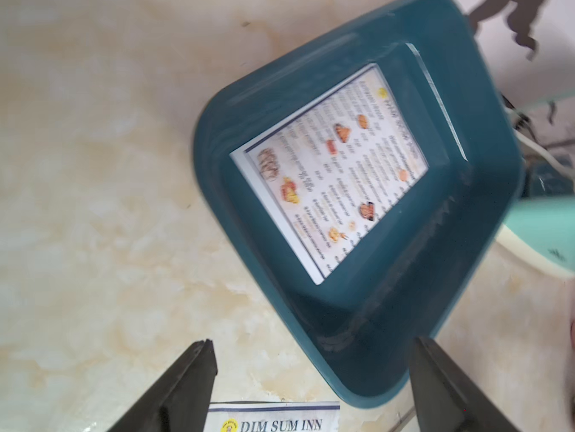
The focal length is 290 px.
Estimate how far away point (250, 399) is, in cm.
23.8
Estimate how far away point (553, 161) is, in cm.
33.5
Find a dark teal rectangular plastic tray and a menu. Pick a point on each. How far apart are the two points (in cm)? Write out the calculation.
Dark teal rectangular plastic tray: pixel (384, 299), depth ≈ 30.3 cm
Menu: pixel (336, 162), depth ≈ 30.0 cm
Offset in the image plane ≈ 14.5 cm
Depth offset = 30.3 − 30.0 = 0.3 cm
Straight-line distance = √(offset in the image plane² + depth offset²) = √(14.5² + 0.3²) = 14.5 cm
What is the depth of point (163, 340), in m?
0.212
